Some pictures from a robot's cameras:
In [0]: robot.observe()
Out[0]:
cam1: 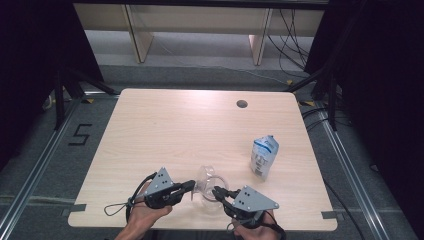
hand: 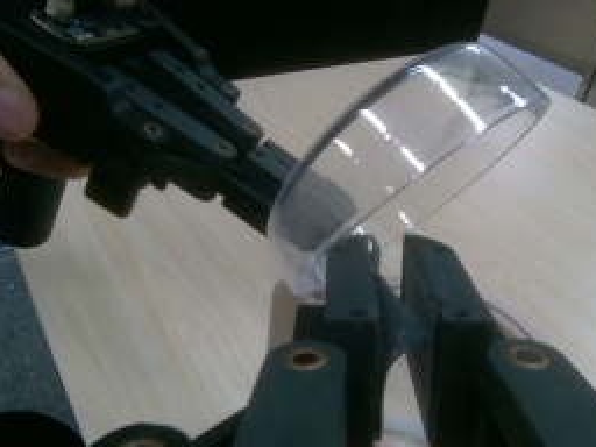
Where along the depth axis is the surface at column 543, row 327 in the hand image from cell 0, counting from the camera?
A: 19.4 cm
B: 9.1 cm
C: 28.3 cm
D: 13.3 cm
C

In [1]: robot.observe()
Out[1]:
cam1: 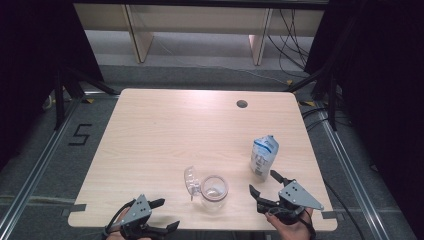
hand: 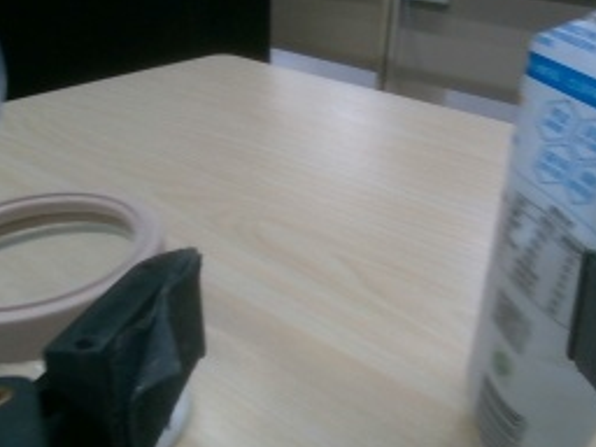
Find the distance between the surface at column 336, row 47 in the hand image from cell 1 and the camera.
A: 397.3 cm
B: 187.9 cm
B

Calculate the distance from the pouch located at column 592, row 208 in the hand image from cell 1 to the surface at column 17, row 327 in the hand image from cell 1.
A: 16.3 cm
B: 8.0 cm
A

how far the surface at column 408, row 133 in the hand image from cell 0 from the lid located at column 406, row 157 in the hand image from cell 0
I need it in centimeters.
0.5 cm

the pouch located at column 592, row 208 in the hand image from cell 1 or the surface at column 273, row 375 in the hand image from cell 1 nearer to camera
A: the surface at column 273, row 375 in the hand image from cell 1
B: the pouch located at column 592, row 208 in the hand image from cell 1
B

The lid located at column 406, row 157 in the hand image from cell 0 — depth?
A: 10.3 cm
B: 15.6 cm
A

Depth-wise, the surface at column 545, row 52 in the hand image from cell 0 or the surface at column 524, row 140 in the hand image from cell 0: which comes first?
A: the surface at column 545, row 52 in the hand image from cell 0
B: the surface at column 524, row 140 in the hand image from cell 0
B

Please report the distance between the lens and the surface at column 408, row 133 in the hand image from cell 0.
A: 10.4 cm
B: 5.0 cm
A

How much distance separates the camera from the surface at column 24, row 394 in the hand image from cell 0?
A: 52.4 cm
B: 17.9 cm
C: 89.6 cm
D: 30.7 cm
C

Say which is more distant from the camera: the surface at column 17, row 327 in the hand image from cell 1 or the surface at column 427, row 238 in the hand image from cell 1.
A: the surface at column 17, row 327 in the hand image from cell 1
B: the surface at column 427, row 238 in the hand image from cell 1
B

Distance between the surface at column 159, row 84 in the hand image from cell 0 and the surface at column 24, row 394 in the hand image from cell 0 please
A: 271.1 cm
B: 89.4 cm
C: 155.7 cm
B

